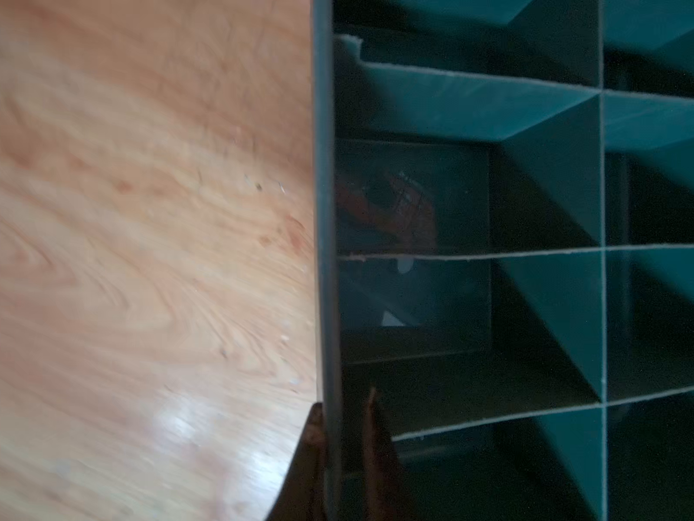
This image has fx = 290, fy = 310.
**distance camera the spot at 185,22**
Maybe 18.9 centimeters.

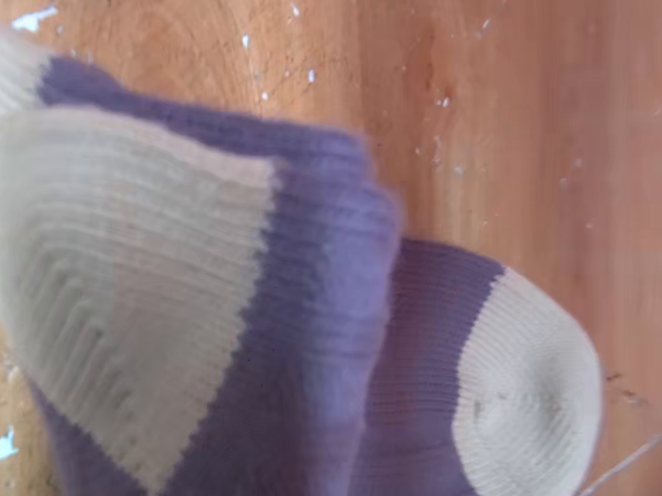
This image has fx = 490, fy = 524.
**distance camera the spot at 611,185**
Maybe 28.6 centimeters.

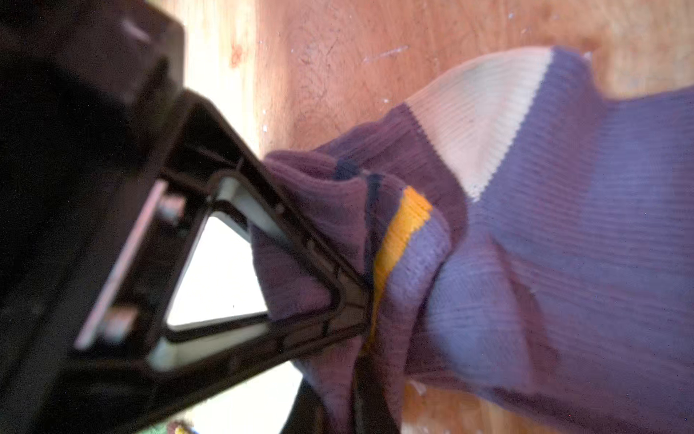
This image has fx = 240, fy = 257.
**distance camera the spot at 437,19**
Maybe 10.4 centimeters.

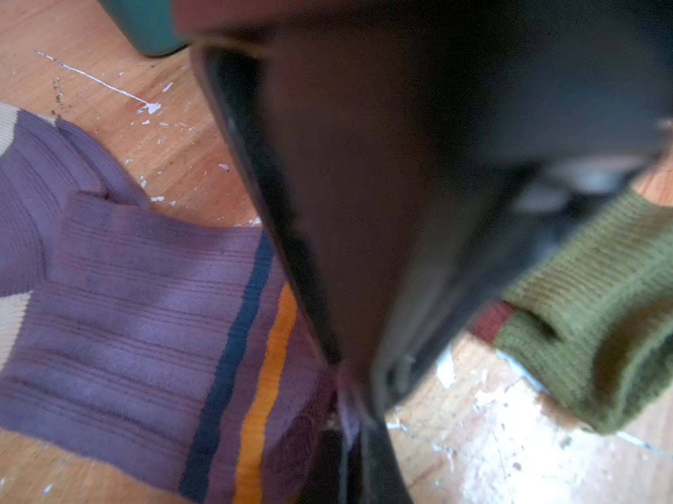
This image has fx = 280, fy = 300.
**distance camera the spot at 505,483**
Maybe 9.3 centimeters.

